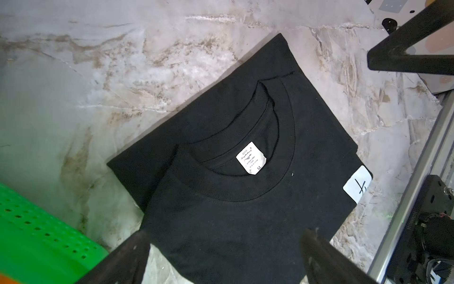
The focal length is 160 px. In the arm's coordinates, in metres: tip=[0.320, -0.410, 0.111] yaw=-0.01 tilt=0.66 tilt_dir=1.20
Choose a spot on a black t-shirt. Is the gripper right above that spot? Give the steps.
Black t-shirt: pixel (226, 220)
Where the gripper would land: (205, 208)
Gap right in the image ≈ 0.023 m
Gap up in the image ≈ -0.014 m
Image right, in the arm's axes = (cos(yaw), sin(yaw)) = (cos(-0.01), sin(-0.01)) = (1.000, -0.010)
Image up, in the arm's axes = (-sin(yaw), cos(yaw)) = (0.010, 1.000)
Move = gap right × image right + gap up × image up = 0.023 × (1.000, -0.010) + (-0.014) × (0.010, 1.000) = (0.023, -0.014) m
Goal = tip + move = (0.320, -0.410) + (0.023, -0.014) = (0.343, -0.424) m
Length of the move = √(0.023² + (-0.014)²) = 0.027 m
Lined up (within 0.02 m)? 0.027 ≥ 0.02, so no
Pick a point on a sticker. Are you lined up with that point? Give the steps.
Sticker: pixel (251, 158)
Where the gripper would land: (205, 208)
Gap right in the image ≈ 0.056 m
Gap up in the image ≈ 0.051 m
Image right, in the arm's axes = (cos(yaw), sin(yaw)) = (cos(-0.01), sin(-0.01)) = (1.000, -0.010)
Image up, in the arm's axes = (-sin(yaw), cos(yaw)) = (0.010, 1.000)
Move = gap right × image right + gap up × image up = 0.056 × (1.000, -0.010) + 0.051 × (0.010, 1.000) = (0.057, 0.050) m
Goal = tip + move = (0.320, -0.410) + (0.057, 0.050) = (0.377, -0.360) m
Length of the move = √(0.057² + 0.050²) = 0.076 m
Lined up (within 0.02 m)? 0.076 ≥ 0.02, so no
